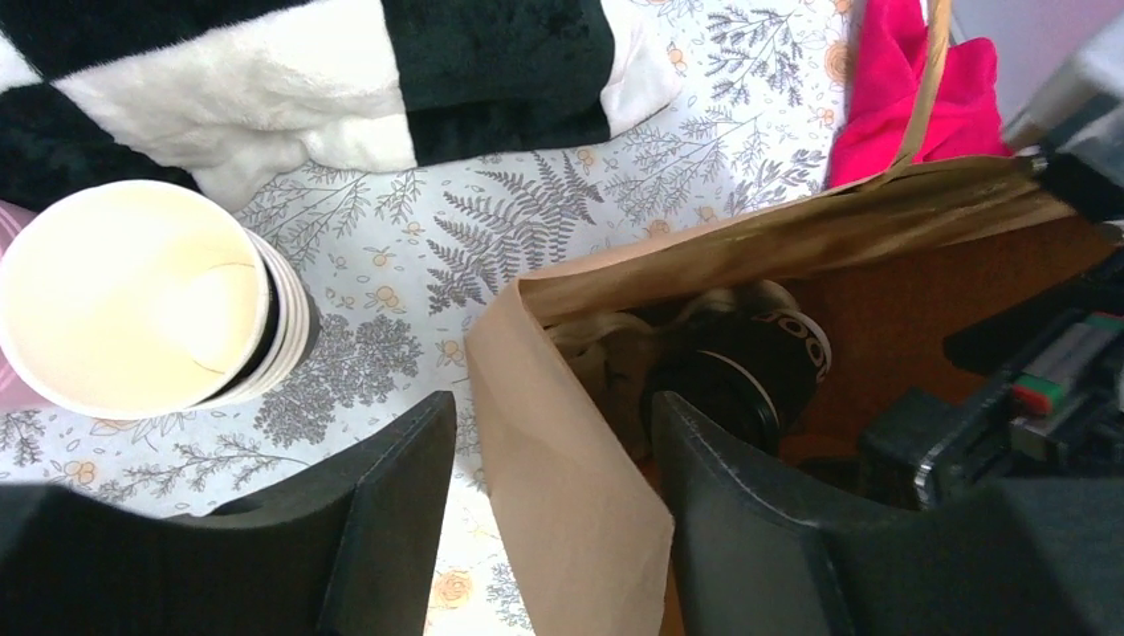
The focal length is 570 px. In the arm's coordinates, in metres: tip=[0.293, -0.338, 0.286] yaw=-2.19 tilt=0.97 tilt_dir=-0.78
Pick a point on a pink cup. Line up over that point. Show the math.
Pink cup: at (13, 403)
Spot straight below the gripper: (476, 379)
Error right in the picture: about -0.216 m
Error up in the picture: about -0.009 m
Picture right, in the arm's axes = (cos(yaw), sin(yaw)) = (cos(-2.19), sin(-2.19)) = (-0.580, -0.814)
Picture up, in the arm's axes = (-sin(yaw), cos(yaw)) = (0.814, -0.580)
Move = error right * picture right + error up * picture up = -0.216 * (-0.580, -0.814) + (-0.009) * (0.814, -0.580) = (0.118, 0.181) m
New position = tip + move = (0.293, -0.338) + (0.118, 0.181) = (0.411, -0.157) m
Length of the move = sqrt(0.118^2 + 0.181^2) = 0.216 m
Lined up before the move (within 0.02 m)? 0.216 >= 0.02, so no
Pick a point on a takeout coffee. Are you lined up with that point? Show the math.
Takeout coffee: at (158, 310)
Spot straight below the gripper: (476, 379)
Error right in the picture: about -0.139 m
Error up in the picture: about 0.030 m
Picture right, in the arm's axes = (cos(yaw), sin(yaw)) = (cos(-2.19), sin(-2.19)) = (-0.580, -0.814)
Picture up, in the arm's axes = (-sin(yaw), cos(yaw)) = (0.814, -0.580)
Move = error right * picture right + error up * picture up = -0.139 * (-0.580, -0.814) + 0.030 * (0.814, -0.580) = (0.105, 0.096) m
New position = tip + move = (0.293, -0.338) + (0.105, 0.096) = (0.398, -0.242) m
Length of the move = sqrt(0.105^2 + 0.096^2) = 0.142 m
Lined up (within 0.02 m)? 0.142 >= 0.02, so no
